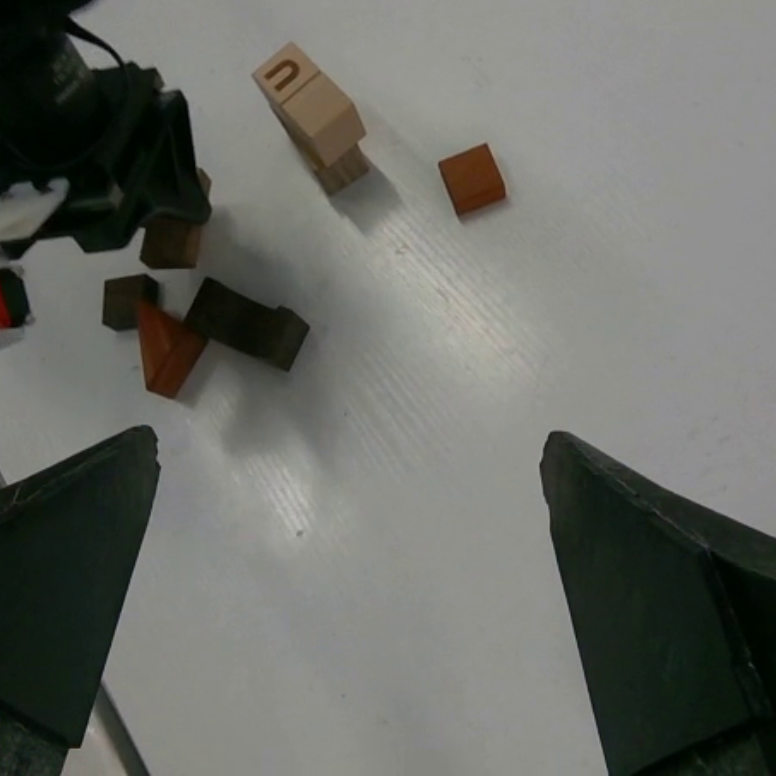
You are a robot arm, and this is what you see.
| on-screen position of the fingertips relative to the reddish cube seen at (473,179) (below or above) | below |
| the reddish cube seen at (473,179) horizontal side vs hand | right |
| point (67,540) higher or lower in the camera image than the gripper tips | lower |
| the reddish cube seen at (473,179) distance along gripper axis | 236 millimetres |
